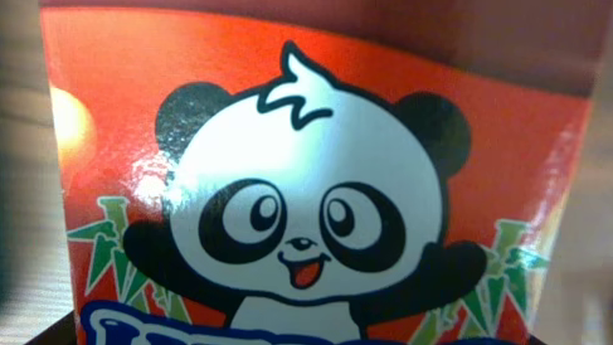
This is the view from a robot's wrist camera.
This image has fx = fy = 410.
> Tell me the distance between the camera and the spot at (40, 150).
About 17.6 cm from the camera.
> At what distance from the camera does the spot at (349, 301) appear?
I'd estimate 5.4 cm.
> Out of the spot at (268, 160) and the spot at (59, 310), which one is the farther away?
The spot at (59, 310) is further.
